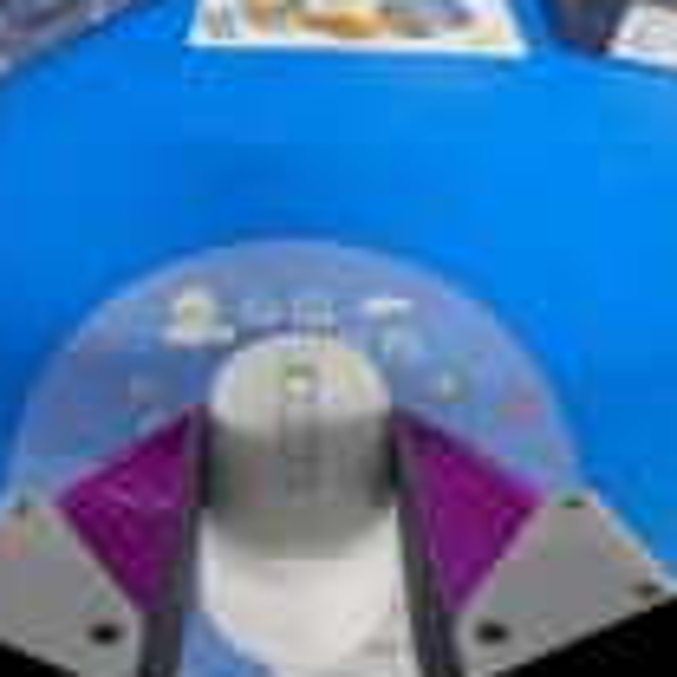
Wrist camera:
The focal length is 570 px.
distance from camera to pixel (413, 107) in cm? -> 28.4
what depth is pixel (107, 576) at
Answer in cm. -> 8.6
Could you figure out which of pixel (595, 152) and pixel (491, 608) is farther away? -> pixel (595, 152)
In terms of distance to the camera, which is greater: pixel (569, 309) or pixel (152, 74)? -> pixel (152, 74)
